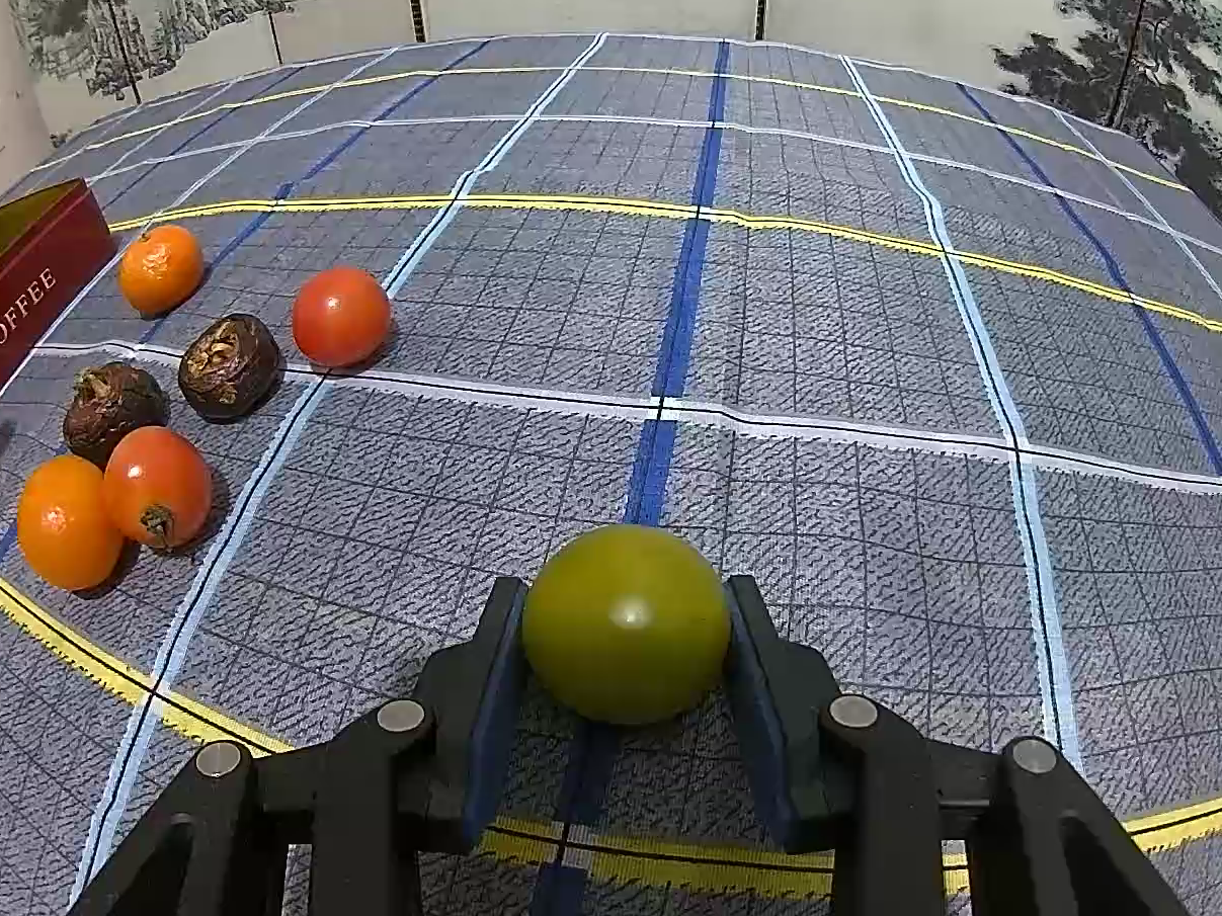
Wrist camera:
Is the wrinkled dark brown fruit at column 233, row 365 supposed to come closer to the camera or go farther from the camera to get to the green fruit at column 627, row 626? closer
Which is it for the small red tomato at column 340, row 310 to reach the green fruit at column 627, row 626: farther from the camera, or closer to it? closer
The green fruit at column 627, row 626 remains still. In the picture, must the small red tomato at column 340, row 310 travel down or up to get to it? down
